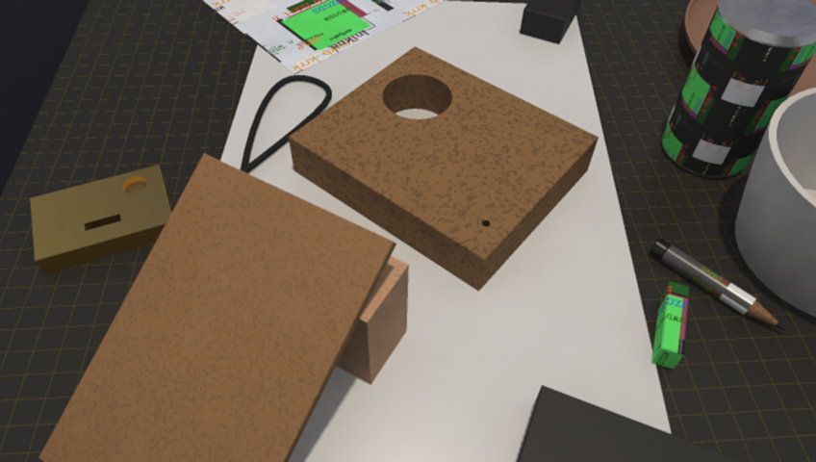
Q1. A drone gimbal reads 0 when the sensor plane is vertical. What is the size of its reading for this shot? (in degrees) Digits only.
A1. 51

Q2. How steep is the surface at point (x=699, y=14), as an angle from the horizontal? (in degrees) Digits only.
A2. 28

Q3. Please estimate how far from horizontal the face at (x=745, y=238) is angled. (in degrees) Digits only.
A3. 79

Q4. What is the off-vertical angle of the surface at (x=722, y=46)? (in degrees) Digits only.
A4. 0

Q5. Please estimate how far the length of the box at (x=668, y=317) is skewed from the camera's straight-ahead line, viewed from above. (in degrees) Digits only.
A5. 18

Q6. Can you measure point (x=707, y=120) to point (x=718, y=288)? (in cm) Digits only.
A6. 12.1

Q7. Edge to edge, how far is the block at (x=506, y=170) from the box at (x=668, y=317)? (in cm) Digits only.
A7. 9.2

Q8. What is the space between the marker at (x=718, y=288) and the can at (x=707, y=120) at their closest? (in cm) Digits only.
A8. 8.0

